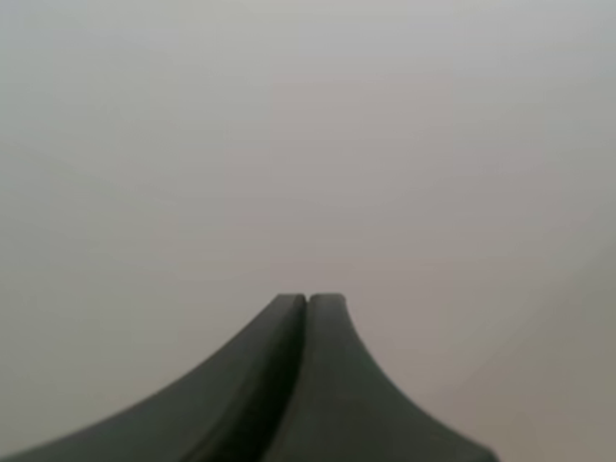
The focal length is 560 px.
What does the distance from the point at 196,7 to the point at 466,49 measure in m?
0.24

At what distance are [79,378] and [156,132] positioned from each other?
0.805 feet

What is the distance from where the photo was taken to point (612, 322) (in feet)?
1.66

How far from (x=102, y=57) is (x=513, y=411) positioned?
0.50 metres

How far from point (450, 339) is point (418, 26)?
290 millimetres

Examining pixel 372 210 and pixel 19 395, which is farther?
pixel 19 395

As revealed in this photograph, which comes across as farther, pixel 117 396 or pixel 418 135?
pixel 117 396

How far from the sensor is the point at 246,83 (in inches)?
19.55

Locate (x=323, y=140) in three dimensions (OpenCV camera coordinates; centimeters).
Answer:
(1.5, -8.1, 49.9)

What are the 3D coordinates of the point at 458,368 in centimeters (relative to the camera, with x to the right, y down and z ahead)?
(14.3, 13.0, 52.7)

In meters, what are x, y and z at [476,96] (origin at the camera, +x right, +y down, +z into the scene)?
(0.151, -0.120, 0.479)

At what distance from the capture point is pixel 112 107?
1.681 feet

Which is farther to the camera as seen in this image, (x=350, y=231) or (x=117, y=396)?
(x=117, y=396)

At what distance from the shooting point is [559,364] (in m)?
0.52

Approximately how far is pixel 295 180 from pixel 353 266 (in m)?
0.10

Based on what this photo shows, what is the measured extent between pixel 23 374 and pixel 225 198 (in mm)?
257

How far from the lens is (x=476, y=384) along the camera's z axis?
528 mm

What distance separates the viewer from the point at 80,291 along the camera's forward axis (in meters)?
0.55

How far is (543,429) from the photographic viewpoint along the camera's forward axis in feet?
1.74

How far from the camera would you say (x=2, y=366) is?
567 millimetres

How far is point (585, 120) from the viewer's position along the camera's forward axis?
47.4 cm
